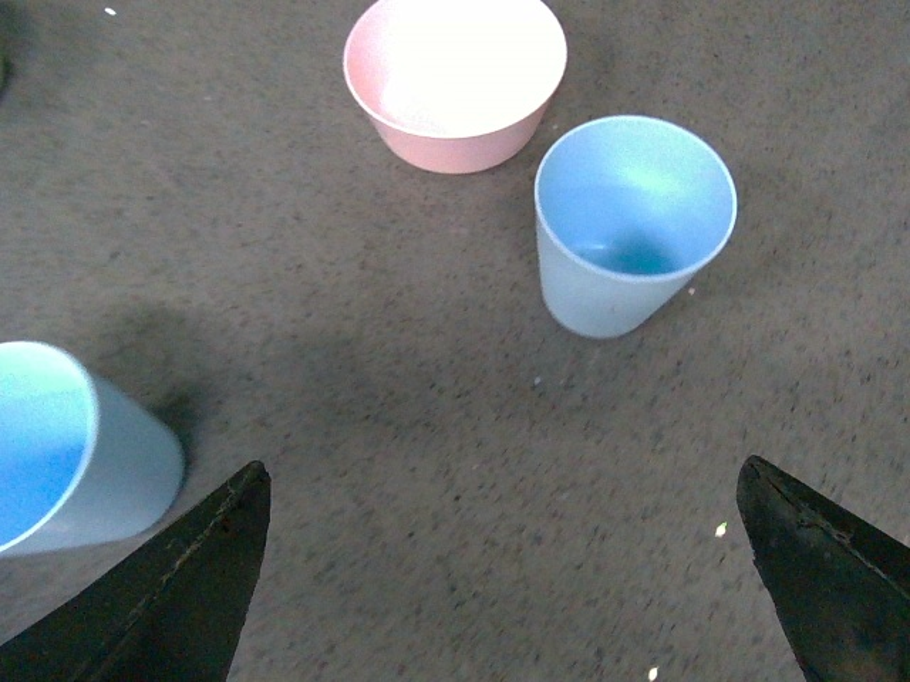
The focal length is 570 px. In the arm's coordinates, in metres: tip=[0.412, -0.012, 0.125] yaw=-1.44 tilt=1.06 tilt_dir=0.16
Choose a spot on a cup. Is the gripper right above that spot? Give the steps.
Cup: pixel (90, 465)
Going straight down, the gripper lands at: (491, 596)
Gap right in the image ≈ -0.138 m
Gap up in the image ≈ 0.031 m
Image right, in the arm's axes = (cos(yaw), sin(yaw)) = (cos(-1.44), sin(-1.44)) = (0.130, -0.991)
Image up, in the arm's axes = (-sin(yaw), cos(yaw)) = (0.991, 0.130)
Move = gap right * image right + gap up * image up = -0.138 * (0.130, -0.991) + 0.031 * (0.991, 0.130) = (0.013, 0.141) m
New position = tip + move = (0.412, -0.012) + (0.013, 0.141) = (0.425, 0.129) m
Distance to move = sqrt(0.013^2 + 0.141^2) = 0.142 m
Lined up (within 0.02 m)? 0.142 >= 0.02, so no
